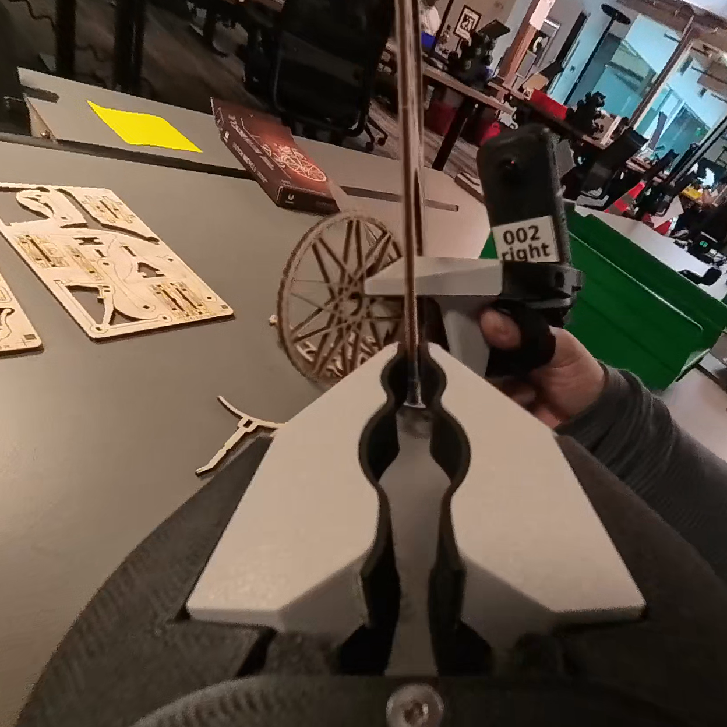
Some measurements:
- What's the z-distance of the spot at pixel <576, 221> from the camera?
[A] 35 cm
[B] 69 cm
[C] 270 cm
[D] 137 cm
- [B] 69 cm
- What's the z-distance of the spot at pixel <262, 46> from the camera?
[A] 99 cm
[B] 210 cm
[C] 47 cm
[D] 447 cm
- [B] 210 cm
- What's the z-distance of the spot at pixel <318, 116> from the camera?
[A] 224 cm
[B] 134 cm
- [A] 224 cm
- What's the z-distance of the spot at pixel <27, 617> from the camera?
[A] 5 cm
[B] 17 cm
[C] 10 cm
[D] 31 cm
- [B] 17 cm
